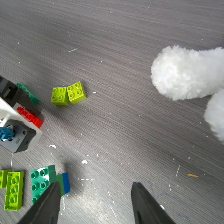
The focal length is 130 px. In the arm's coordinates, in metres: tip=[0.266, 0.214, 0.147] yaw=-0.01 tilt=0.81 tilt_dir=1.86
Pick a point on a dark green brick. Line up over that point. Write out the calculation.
Dark green brick: pixel (42, 182)
Spot straight below the gripper: (122, 171)
Offset right in the picture ~ -0.109 m
Offset up in the picture ~ -0.013 m
Picture right, in the arm's axes = (cos(yaw), sin(yaw)) = (cos(-0.01), sin(-0.01)) = (1.000, -0.010)
Picture up, in the arm's axes = (-sin(yaw), cos(yaw)) = (0.010, 1.000)
Move = offset right * picture right + offset up * picture up = -0.109 * (1.000, -0.010) + (-0.013) * (0.010, 1.000) = (-0.109, -0.012) m
New position = tip + move = (0.266, 0.214) + (-0.109, -0.012) = (0.157, 0.202) m
Distance to move = sqrt((-0.109)**2 + (-0.012)**2) = 0.110 m
Lined up before moving (within 0.02 m)? 0.110 >= 0.02, so no
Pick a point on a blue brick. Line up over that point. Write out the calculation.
Blue brick: pixel (66, 183)
Spot straight below the gripper: (122, 171)
Offset right in the picture ~ -0.099 m
Offset up in the picture ~ -0.022 m
Picture right, in the arm's axes = (cos(yaw), sin(yaw)) = (cos(-0.01), sin(-0.01)) = (1.000, -0.010)
Picture up, in the arm's axes = (-sin(yaw), cos(yaw)) = (0.010, 1.000)
Move = offset right * picture right + offset up * picture up = -0.099 * (1.000, -0.010) + (-0.022) * (0.010, 1.000) = (-0.099, -0.021) m
New position = tip + move = (0.266, 0.214) + (-0.099, -0.021) = (0.167, 0.193) m
Distance to move = sqrt((-0.099)**2 + (-0.021)**2) = 0.101 m
Lined up before moving (within 0.02 m)? 0.101 >= 0.02, so no
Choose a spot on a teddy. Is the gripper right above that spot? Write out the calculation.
Teddy: pixel (219, 79)
Spot straight below the gripper: (122, 171)
Offset right in the picture ~ 0.129 m
Offset up in the picture ~ 0.105 m
Picture right, in the arm's axes = (cos(yaw), sin(yaw)) = (cos(-0.01), sin(-0.01)) = (1.000, -0.010)
Picture up, in the arm's axes = (-sin(yaw), cos(yaw)) = (0.010, 1.000)
Move = offset right * picture right + offset up * picture up = 0.129 * (1.000, -0.010) + 0.105 * (0.010, 1.000) = (0.130, 0.104) m
New position = tip + move = (0.266, 0.214) + (0.130, 0.104) = (0.396, 0.318) m
Distance to move = sqrt(0.130**2 + 0.104**2) = 0.166 m
Lined up (within 0.02 m)? 0.166 >= 0.02, so no
